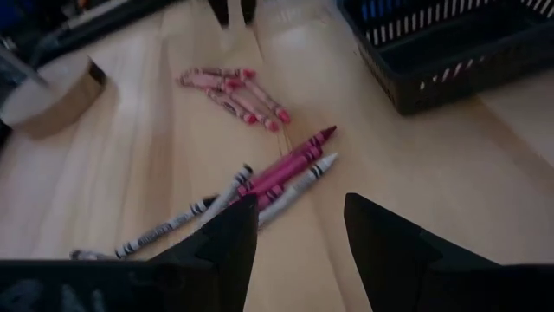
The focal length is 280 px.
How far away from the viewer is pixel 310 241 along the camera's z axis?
7.04 inches

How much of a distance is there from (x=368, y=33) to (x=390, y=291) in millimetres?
232

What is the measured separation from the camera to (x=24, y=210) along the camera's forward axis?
29.4cm

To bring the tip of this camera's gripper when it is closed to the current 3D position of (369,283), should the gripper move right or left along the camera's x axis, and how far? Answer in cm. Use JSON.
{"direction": "right", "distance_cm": 1.8}

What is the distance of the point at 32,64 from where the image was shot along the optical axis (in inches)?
19.74

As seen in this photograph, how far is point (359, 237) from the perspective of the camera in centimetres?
9.1

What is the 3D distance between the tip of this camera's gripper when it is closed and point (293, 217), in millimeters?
86

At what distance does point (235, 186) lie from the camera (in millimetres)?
216

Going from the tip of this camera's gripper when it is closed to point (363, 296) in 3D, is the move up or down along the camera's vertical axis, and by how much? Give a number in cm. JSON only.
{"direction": "down", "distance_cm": 5.6}

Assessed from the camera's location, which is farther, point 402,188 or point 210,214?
point 210,214

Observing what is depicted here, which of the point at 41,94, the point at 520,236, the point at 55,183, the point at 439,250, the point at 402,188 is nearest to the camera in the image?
the point at 439,250

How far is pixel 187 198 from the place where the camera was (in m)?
0.232

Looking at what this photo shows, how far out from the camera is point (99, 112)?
364 millimetres

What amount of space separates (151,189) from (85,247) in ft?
0.232

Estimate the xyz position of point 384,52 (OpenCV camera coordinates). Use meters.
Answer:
(0.096, -0.097, 0.254)

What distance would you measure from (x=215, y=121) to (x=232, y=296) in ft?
0.740

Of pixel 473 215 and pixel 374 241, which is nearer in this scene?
pixel 374 241

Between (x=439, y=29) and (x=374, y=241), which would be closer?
(x=374, y=241)

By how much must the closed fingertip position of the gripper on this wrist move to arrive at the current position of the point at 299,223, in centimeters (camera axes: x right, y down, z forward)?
(0.4, 2.4, 7.9)

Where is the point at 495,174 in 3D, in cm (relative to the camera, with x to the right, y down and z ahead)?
(13.0, 1.0, 16.7)

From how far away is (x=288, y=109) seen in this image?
25.4 centimetres

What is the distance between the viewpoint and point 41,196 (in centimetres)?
29.9

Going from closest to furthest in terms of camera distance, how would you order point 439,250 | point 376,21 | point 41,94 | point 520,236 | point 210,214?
1. point 439,250
2. point 520,236
3. point 210,214
4. point 376,21
5. point 41,94

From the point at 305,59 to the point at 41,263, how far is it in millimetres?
285

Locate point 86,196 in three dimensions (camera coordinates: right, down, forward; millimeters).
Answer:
(-191, 37, 275)

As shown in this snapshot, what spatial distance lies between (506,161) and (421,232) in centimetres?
14.1

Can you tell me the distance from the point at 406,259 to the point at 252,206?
47 mm
